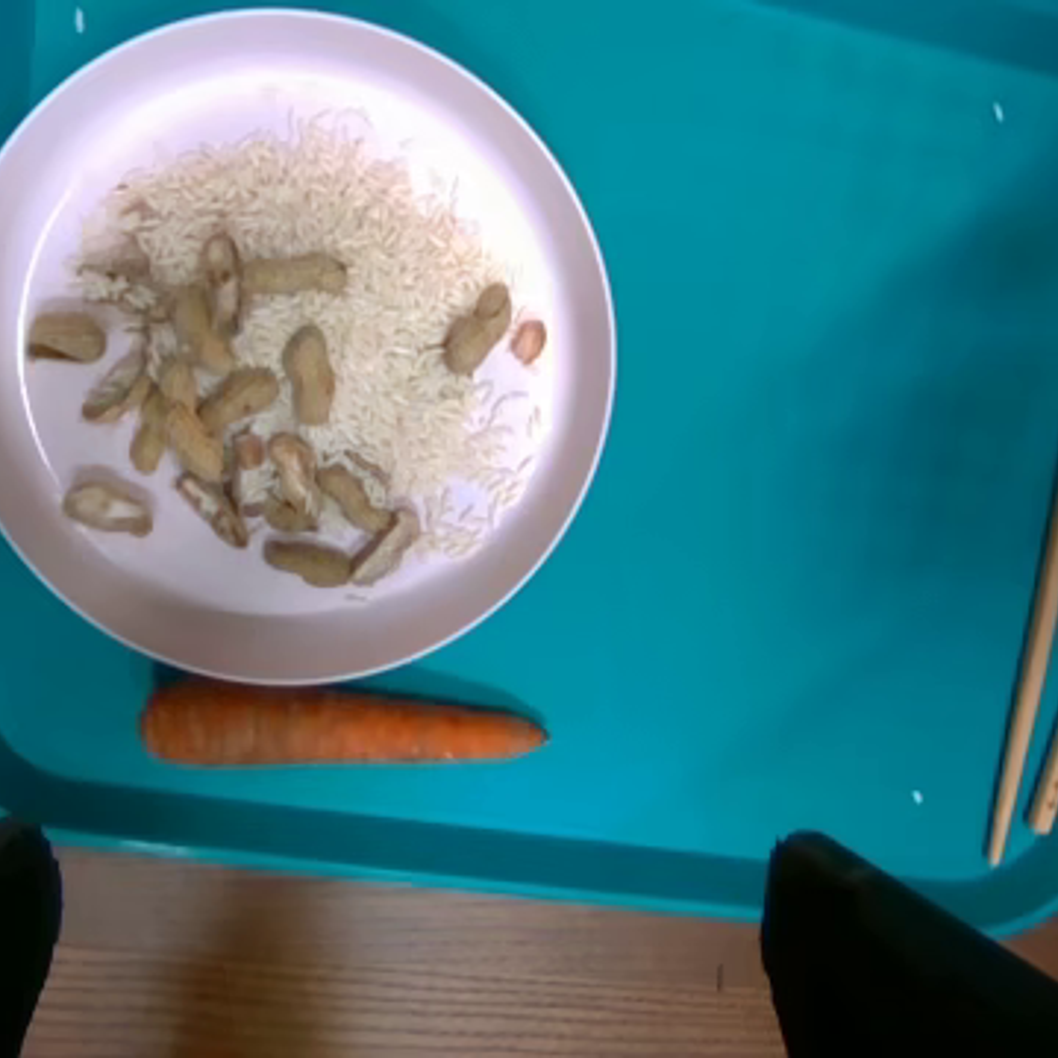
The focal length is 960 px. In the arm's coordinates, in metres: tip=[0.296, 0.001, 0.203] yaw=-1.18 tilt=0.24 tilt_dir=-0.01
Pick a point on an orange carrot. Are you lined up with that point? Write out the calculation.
Orange carrot: pixel (213, 721)
Going straight down, the gripper lands at: (349, 489)
Offset right in the picture ≈ -0.041 m
Offset up in the picture ≈ -0.068 m
Picture right, in the arm's axes = (cos(yaw), sin(yaw)) = (cos(-1.18), sin(-1.18)) = (0.381, -0.925)
Picture up, in the arm's axes = (-sin(yaw), cos(yaw)) = (0.925, 0.381)
Move = offset right · picture right + offset up · picture up = -0.041 · (0.381, -0.925) + (-0.068) · (0.925, 0.381) = (-0.079, 0.012) m
Target = tip + move = (0.296, 0.001) + (-0.079, 0.012) = (0.217, 0.013) m
Length of the move = √((-0.079)² + 0.012²) = 0.080 m
Lined up (within 0.02 m)? 0.080 ≥ 0.02, so no
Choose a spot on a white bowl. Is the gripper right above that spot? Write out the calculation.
White bowl: pixel (224, 74)
Going straight down, the gripper lands at: (349, 489)
Offset right in the picture ≈ -0.032 m
Offset up in the picture ≈ 0.114 m
Picture right, in the arm's axes = (cos(yaw), sin(yaw)) = (cos(-1.18), sin(-1.18)) = (0.381, -0.925)
Picture up, in the arm's axes = (-sin(yaw), cos(yaw)) = (0.925, 0.381)
Move = offset right · picture right + offset up · picture up = -0.032 · (0.381, -0.925) + 0.114 · (0.925, 0.381) = (0.093, 0.073) m
Target = tip + move = (0.296, 0.001) + (0.093, 0.073) = (0.389, 0.074) m
Length of the move = √(0.093² + 0.073²) = 0.118 m
Lined up (within 0.02 m)? 0.118 ≥ 0.02, so no
